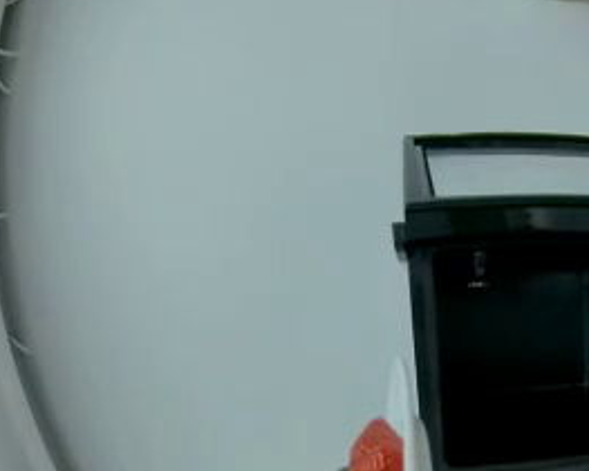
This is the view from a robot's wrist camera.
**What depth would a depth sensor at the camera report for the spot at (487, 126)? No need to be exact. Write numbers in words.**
Nine hundred seven millimetres.

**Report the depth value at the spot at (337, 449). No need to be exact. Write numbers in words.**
Nine hundred sixty-seven millimetres.

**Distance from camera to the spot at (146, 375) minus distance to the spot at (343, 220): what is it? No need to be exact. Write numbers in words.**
One hundred eighty-eight millimetres.

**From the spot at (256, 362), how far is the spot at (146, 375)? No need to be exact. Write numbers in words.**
Four hundred fifty-one millimetres.

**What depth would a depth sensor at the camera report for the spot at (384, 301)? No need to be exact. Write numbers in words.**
Nine hundred sixty millimetres.

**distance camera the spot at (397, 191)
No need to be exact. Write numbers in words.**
Nine hundred seventy-two millimetres.

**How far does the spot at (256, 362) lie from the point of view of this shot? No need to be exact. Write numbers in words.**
One thousand sixty-nine millimetres.

